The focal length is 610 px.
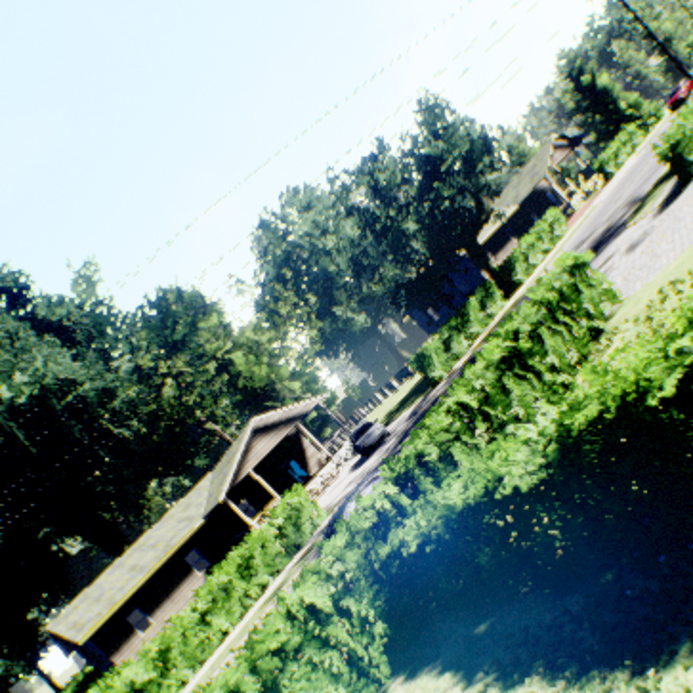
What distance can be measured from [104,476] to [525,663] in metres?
55.3

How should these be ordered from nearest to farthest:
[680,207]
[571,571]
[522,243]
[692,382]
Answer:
[692,382] < [571,571] < [680,207] < [522,243]

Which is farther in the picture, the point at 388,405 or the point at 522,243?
the point at 388,405

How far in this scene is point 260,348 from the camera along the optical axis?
233 feet

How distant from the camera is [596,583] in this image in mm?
6533

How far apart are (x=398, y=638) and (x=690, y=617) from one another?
5.09 m

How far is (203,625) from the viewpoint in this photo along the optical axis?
23.7 meters

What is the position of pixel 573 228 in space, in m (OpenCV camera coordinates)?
(16.92, -8.36, 46.51)

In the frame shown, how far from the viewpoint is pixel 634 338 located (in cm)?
1191

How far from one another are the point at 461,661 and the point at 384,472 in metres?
3.99

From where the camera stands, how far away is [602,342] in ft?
46.7

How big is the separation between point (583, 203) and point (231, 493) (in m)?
43.4

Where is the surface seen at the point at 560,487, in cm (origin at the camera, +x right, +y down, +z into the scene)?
(226, 151, 618)

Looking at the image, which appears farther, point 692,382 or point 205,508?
point 205,508

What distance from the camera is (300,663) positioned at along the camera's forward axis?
26.7ft

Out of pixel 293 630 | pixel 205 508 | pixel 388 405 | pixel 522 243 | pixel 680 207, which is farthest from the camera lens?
pixel 388 405

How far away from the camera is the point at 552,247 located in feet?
152

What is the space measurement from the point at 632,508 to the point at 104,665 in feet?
136

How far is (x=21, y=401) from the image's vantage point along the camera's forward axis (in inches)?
1883

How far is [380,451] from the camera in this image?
32.6 meters

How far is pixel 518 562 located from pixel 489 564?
38 centimetres

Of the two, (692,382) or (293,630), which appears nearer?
(692,382)

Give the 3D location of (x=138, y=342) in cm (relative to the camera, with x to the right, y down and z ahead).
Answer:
(-2116, 16, 6435)
